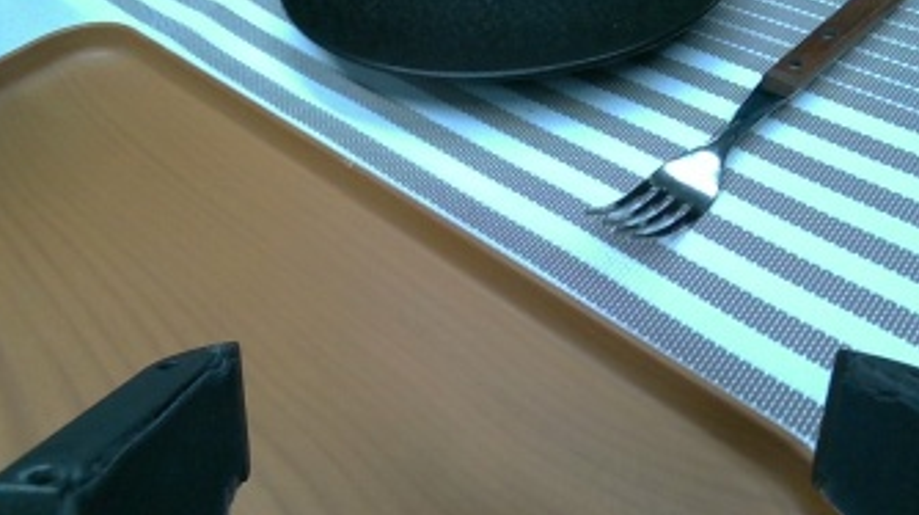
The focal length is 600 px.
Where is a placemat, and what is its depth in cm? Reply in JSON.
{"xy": [870, 243], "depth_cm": 19.2}
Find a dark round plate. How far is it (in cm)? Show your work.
Location: (463, 34)
Opposite edges: (306, 33), (675, 33)
Apparent size = 675 - 306 = 369 px
Actual size: about 14.7 cm
Distance from the camera = focal length * actual size / apparent size = 600 * 14.7 / 369 = 23.9 cm
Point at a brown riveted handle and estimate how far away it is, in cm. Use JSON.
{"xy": [840, 31], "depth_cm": 23.9}
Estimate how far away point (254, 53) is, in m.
0.28
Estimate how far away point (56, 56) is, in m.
0.28
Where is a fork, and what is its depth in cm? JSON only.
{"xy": [667, 202], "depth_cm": 20.7}
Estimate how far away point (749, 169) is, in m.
0.21
